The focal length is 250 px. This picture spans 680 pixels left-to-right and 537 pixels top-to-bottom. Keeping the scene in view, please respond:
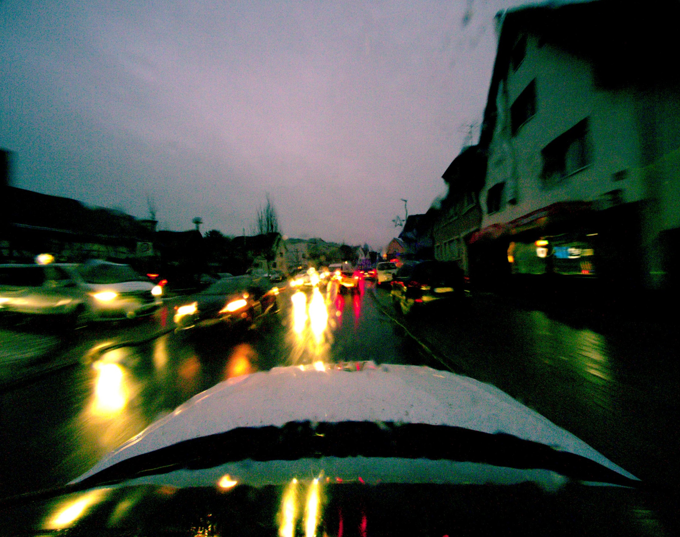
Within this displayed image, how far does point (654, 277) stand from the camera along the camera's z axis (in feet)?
18.4

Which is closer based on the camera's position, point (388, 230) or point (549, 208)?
point (549, 208)

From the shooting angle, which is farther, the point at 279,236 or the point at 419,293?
the point at 279,236

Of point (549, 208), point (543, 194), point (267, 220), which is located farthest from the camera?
point (267, 220)

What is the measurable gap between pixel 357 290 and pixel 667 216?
13.8 m

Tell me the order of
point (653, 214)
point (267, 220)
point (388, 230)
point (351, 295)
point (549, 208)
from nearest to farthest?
point (653, 214), point (549, 208), point (351, 295), point (267, 220), point (388, 230)

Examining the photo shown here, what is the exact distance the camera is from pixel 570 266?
7804 mm

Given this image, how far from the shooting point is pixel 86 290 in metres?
7.24

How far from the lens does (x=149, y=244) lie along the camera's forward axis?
1624 centimetres

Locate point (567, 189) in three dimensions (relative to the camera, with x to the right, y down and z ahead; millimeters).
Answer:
(6703, -2292, 7677)

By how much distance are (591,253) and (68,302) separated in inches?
590

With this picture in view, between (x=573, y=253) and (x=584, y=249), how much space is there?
0.41 m

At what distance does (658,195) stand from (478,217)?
29.9 feet

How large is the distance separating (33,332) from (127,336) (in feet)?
11.5

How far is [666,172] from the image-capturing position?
5.61 meters

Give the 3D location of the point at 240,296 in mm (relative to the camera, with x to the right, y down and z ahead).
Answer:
(-2817, 795, 6902)

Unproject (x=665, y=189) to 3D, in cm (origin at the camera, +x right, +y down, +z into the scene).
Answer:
(710, -169, 562)

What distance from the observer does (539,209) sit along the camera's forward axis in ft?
24.9

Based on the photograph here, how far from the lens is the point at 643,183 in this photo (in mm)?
5680

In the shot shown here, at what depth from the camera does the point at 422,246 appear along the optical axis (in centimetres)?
3083

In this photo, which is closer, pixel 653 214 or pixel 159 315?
pixel 653 214

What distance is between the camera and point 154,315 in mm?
8057

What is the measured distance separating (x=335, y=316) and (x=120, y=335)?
588cm
